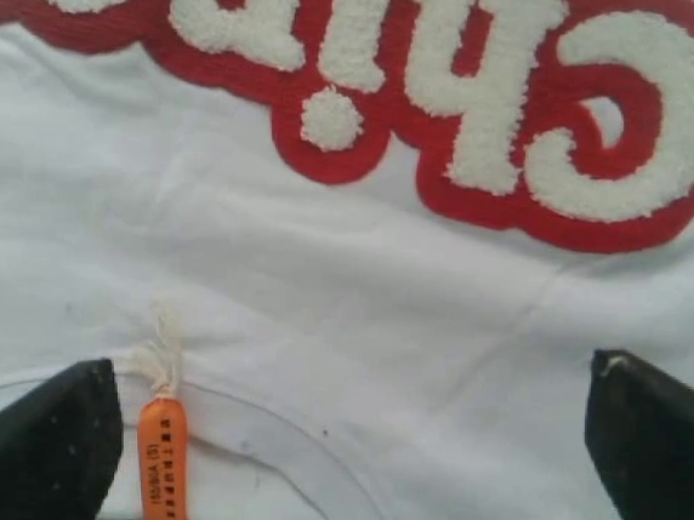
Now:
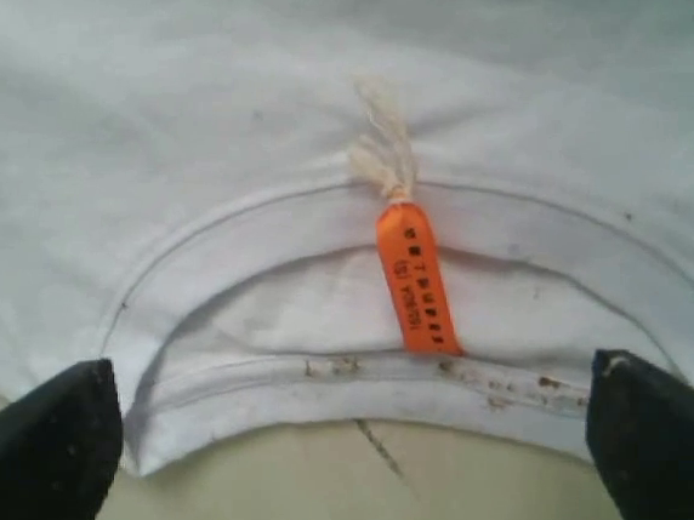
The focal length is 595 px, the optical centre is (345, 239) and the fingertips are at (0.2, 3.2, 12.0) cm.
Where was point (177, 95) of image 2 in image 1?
[5, 279]
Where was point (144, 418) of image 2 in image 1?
out of view
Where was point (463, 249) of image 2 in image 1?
[207, 439]
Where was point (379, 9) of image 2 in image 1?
[180, 254]
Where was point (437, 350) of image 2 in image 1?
out of view
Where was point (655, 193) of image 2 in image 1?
[344, 420]
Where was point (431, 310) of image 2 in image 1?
[170, 488]
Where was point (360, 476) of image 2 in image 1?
out of view
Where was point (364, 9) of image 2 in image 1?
[169, 251]
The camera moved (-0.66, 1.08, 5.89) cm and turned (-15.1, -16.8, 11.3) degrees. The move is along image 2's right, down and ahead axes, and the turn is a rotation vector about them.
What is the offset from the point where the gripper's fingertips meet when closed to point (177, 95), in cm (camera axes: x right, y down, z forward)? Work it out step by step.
Match in image 1: (5, 279)
Lens distortion: small
Without the rotation = (5, 279) rotated by (15.1, 16.8, -11.3) degrees = (205, 168)
Disparity in y = 168 - 95 = 73 px
Pixels from centre = 168 - 239 = -71 px
Depth = (focal length * move down - pixels from centre * move ahead) / disparity = (595 * 1.08 - (-71) * 5.89) / 73 = (642.6 - (-418.19)) / 73 = 1060.79 / 73 = 14.5 cm
Right of the camera = (x - centre x) * depth / focal length = (177 - 345) * 14.5 / 595 = -4.1 cm
Down from the camera = (y - centre y) * depth / focal length = (95 - 239) * 14.5 / 595 = -3.5 cm
Offset = (right, down, depth) - fingertips = (-4.1, -3.5, 14.5) - (0.2, 3.2, 12.0) = (-4.3, -6.7, 2.5) cm
If I closed now, would that point be between the fingertips? no
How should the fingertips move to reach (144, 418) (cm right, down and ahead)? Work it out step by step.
Match in image 1: out of view, so can't triangulate
Depth: about 19.1 cm
Right of the camera = (x - centre x) * depth / focal length = (144 - 345) * 19.1 / 595 = -6.5 cm
Down from the camera = (y - centre y) * depth / focal length = (418 - 239) * 19.1 / 595 = 5.7 cm
Offset = (right, down, depth) - fingertips = (-6.5, 5.7, 19.1) - (0.2, 3.2, 12.0) = (-6.7, 2.5, 7.1) cm
If I closed now, would that point be between the fingertips? no
